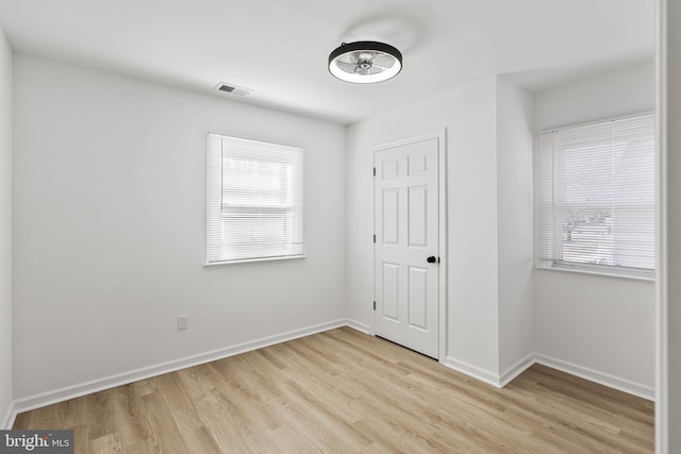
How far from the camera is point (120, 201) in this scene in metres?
2.79

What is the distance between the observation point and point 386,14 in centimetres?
200

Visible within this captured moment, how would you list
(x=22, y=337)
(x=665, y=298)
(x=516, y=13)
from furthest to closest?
(x=22, y=337)
(x=516, y=13)
(x=665, y=298)

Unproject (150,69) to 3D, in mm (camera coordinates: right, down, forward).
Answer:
(-1483, -1230, 2693)

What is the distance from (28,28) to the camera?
2.13m

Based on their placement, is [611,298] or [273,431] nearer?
[273,431]

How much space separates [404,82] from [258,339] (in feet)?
9.42

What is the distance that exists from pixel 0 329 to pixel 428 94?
3.64 m

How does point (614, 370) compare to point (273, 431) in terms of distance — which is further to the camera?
point (614, 370)

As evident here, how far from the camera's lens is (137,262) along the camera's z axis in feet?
9.44

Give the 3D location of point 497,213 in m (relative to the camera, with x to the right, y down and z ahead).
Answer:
(1.28, -0.11, 2.80)

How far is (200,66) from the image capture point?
2639mm

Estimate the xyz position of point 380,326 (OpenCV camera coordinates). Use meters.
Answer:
(0.45, 1.13, 3.90)

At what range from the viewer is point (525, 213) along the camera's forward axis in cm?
310

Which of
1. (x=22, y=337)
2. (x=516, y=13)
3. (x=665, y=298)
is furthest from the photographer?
(x=22, y=337)

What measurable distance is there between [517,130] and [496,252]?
110cm

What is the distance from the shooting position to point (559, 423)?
89.4 inches

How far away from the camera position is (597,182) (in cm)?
283

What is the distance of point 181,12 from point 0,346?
7.52 feet

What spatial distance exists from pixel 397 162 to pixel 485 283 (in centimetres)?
152

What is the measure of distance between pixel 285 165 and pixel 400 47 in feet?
6.00

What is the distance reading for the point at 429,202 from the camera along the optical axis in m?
3.35
